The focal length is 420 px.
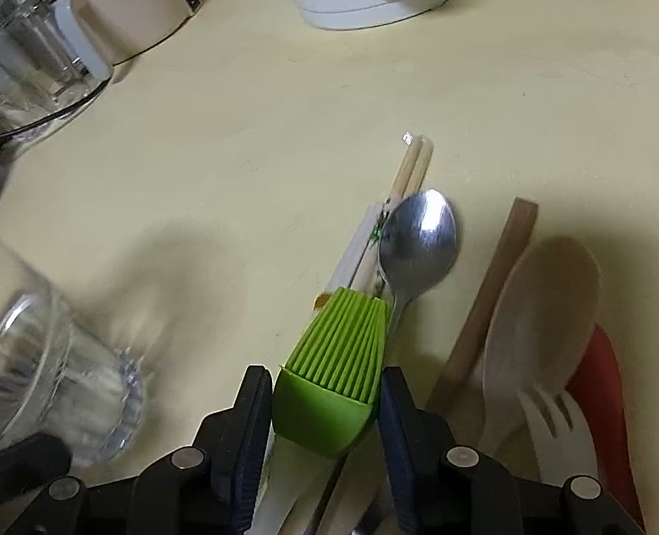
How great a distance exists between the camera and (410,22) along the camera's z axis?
0.864 feet

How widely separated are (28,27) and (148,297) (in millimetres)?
466

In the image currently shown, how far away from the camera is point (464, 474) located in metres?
0.07

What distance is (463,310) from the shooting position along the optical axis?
149 mm

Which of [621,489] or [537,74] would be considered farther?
[537,74]

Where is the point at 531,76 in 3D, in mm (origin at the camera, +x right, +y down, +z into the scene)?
(113, -107, 197)

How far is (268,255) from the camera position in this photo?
0.20m

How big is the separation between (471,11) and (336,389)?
0.28 metres

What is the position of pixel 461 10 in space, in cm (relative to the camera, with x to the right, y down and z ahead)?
(9.7, -18.8, 25.3)

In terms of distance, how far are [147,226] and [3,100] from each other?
389 millimetres

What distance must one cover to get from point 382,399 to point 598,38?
0.26 metres

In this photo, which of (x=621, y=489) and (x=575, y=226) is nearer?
(x=621, y=489)

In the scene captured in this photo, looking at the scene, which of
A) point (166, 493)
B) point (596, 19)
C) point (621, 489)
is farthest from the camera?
point (596, 19)

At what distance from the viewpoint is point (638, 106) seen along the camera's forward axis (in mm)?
163

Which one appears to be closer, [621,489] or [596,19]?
[621,489]

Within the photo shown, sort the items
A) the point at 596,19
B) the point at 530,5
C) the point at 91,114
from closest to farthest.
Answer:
1. the point at 596,19
2. the point at 530,5
3. the point at 91,114

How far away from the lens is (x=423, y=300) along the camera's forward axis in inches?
6.16

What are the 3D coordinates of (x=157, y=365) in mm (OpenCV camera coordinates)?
(-82, 47, 185)

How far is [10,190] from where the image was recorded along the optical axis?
0.39 m

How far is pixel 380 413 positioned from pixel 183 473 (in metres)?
0.06

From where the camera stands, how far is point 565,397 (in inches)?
4.50

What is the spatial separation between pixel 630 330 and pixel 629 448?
0.04m

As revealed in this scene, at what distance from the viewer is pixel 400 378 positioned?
0.366ft
